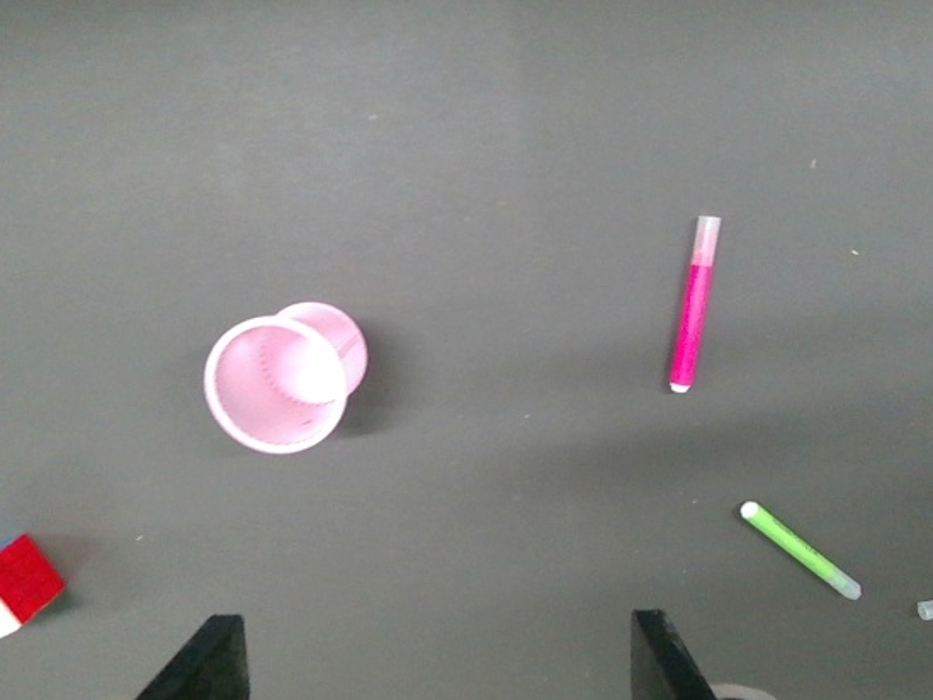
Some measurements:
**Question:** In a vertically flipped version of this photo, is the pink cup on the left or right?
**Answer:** left

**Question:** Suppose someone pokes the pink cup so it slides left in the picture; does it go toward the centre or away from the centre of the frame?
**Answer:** away from the centre

